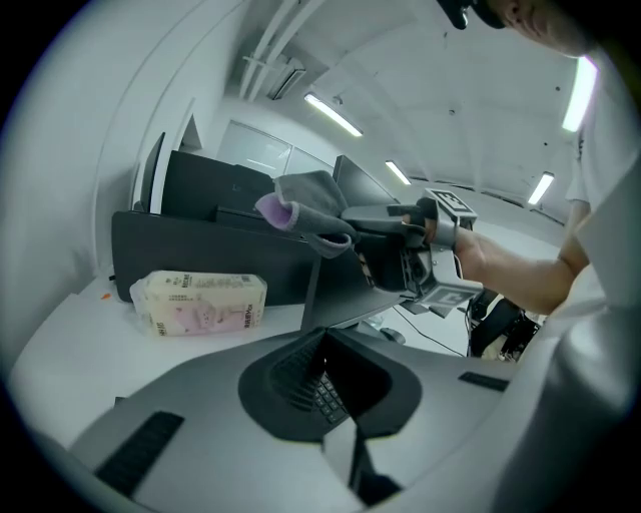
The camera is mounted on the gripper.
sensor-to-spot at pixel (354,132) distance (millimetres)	2248
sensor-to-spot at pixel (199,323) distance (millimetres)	275
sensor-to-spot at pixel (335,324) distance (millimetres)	296
